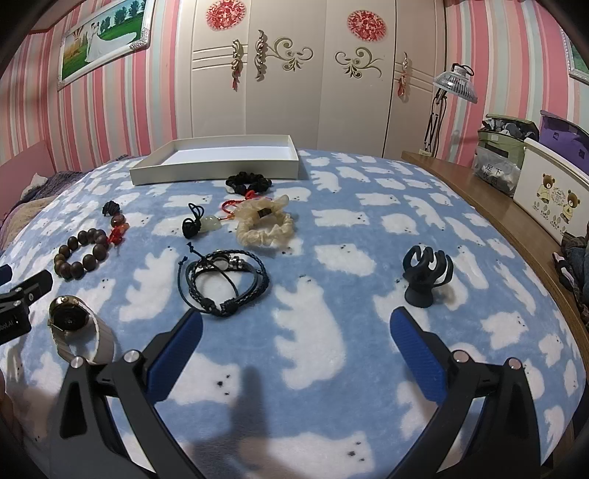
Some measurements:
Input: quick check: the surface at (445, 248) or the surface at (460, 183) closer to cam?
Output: the surface at (445, 248)
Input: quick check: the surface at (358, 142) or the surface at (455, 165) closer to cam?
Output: the surface at (455, 165)
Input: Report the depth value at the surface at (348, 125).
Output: 44.3 inches
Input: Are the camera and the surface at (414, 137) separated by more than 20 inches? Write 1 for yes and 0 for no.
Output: 1
